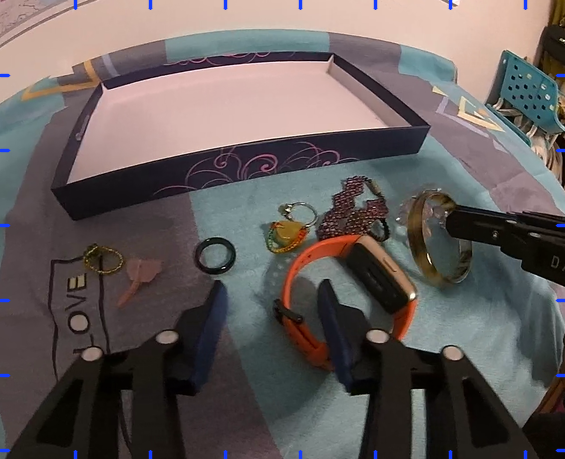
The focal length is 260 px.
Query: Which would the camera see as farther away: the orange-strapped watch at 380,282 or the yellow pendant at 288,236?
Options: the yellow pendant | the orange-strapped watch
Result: the yellow pendant
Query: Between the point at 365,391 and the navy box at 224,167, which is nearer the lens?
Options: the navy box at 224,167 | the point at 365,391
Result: the point at 365,391
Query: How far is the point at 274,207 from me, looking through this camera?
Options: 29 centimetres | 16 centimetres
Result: 16 centimetres
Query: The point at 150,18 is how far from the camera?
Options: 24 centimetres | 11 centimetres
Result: 24 centimetres
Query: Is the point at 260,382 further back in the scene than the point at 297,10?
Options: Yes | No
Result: No
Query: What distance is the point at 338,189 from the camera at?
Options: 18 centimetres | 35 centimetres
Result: 18 centimetres
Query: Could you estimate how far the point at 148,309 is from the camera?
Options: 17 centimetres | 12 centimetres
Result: 12 centimetres
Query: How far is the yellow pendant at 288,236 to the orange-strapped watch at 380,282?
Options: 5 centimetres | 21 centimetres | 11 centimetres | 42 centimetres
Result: 5 centimetres
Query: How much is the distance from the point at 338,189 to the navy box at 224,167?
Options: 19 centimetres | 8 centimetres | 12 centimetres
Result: 8 centimetres
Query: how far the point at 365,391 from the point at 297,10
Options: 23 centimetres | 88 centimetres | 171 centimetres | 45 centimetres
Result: 45 centimetres
